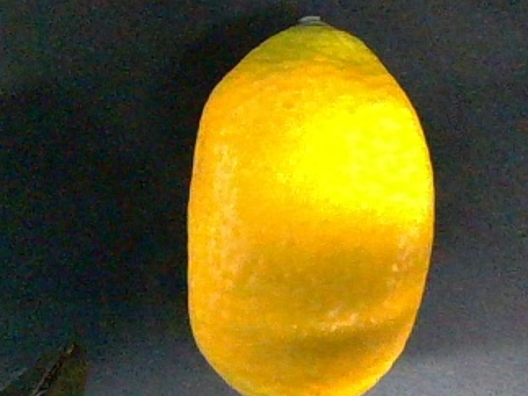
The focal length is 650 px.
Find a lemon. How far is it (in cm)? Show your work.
Location: (313, 179)
Opposite edges: (188, 216), (432, 216)
Size in pixels = 432 − 188 = 244 px
True size ≈ 4.6 cm
Depth = focal length × true size / size in pixels = 650 × 4.6 / 244 = 12.3 cm
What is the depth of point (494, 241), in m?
0.171
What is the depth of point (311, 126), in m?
0.118
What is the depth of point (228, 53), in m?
0.166
